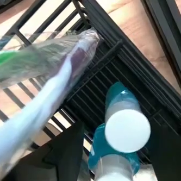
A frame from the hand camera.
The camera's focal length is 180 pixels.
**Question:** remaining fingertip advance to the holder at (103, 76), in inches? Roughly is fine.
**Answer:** Around 3in forward.

